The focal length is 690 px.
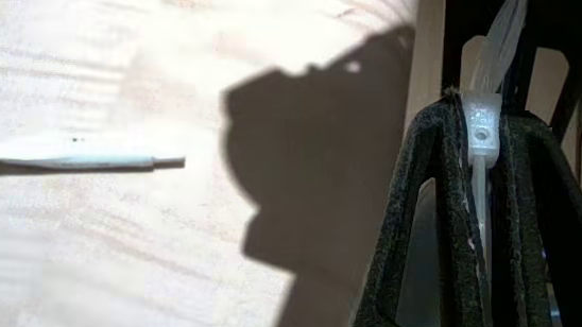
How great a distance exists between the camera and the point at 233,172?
11.96 inches

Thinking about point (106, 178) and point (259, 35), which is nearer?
point (106, 178)

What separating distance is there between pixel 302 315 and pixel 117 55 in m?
0.147

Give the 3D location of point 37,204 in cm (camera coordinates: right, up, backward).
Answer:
(-9.4, -1.5, -28.6)

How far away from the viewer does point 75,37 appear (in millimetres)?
333

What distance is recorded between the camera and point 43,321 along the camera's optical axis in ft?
0.859

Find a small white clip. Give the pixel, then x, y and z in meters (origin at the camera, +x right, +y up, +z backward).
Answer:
(482, 131), at (0.031, 0.005, -0.110)

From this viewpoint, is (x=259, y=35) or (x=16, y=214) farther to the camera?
(x=259, y=35)

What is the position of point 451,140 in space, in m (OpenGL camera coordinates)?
(0.026, 0.004, -0.108)

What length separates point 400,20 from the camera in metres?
0.373

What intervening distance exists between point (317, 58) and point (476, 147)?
242 mm

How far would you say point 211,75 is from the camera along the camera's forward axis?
330mm

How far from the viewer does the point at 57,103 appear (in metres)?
0.313

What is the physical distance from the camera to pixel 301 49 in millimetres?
347

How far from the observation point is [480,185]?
0.342 ft

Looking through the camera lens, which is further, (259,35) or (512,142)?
(259,35)

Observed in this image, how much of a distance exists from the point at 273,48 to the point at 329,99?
39 millimetres
